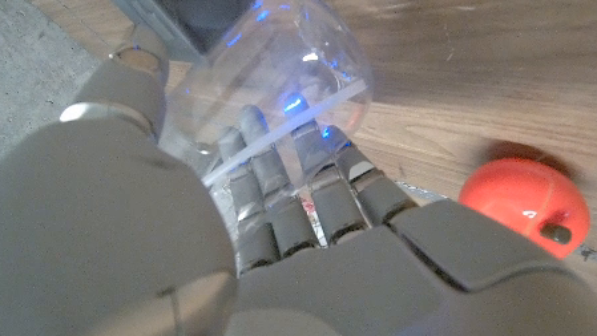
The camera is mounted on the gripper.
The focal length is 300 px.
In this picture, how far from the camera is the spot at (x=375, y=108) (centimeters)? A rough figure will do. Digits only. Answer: 22
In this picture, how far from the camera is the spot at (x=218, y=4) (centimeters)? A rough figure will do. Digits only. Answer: 18
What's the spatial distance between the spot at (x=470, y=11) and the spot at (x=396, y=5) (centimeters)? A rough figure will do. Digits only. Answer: 3
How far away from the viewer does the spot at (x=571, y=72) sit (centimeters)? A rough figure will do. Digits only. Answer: 12
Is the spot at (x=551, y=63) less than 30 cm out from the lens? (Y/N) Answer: Y.
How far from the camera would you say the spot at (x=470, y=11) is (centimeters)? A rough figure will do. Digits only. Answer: 12
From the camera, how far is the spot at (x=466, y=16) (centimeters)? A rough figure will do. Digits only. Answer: 13
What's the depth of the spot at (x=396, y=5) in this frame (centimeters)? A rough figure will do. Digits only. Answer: 14
